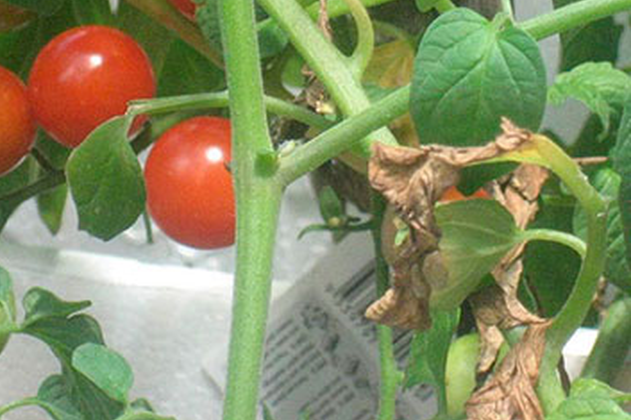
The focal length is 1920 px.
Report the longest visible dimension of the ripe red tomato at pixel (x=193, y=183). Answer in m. 0.028 m
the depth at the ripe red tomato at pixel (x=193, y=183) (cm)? 41.6 cm
